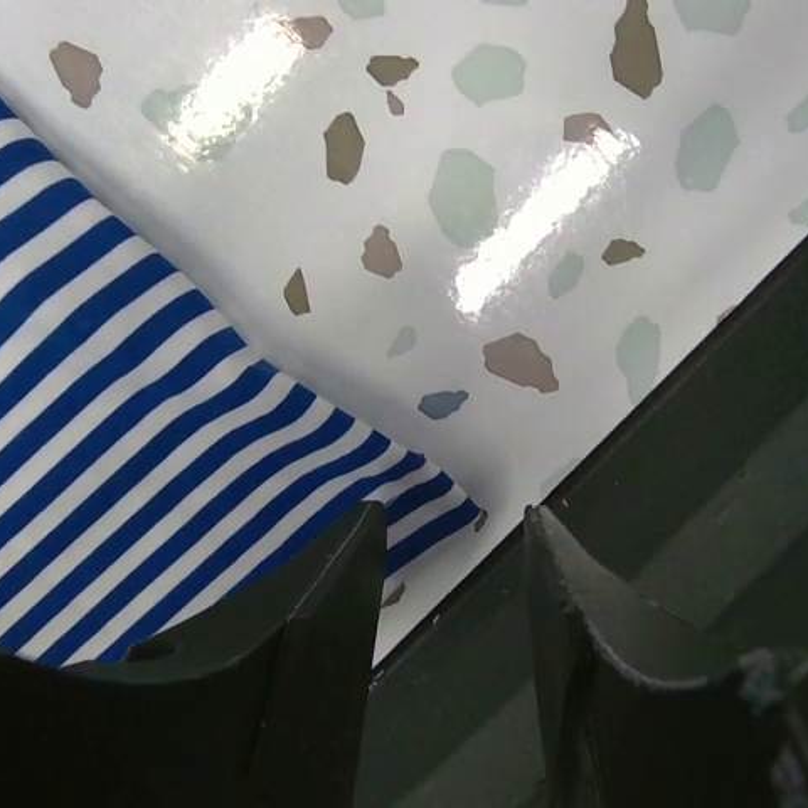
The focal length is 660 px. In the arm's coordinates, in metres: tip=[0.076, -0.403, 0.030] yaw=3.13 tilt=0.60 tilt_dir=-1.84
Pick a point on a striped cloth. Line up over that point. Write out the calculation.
Striped cloth: at (135, 467)
Spot straight below the gripper: (444, 491)
Offset right in the image ≈ -0.069 m
Offset up in the image ≈ 0.011 m
Image right, in the arm's axes = (cos(yaw), sin(yaw)) = (cos(3.13), sin(3.13)) = (-1.000, 0.012)
Image up, in the arm's axes = (-sin(yaw), cos(yaw)) = (-0.012, -1.000)
Move = offset right · image right + offset up · image up = -0.069 · (-1.000, 0.012) + 0.011 · (-0.012, -1.000) = (0.069, -0.012) m
New position = tip + move = (0.076, -0.403) + (0.069, -0.012) = (0.145, -0.415) m
Length of the move = √(0.069² + (-0.012)²) = 0.070 m
Lined up before moving (within 0.02 m)? 0.070 ≥ 0.02, so no
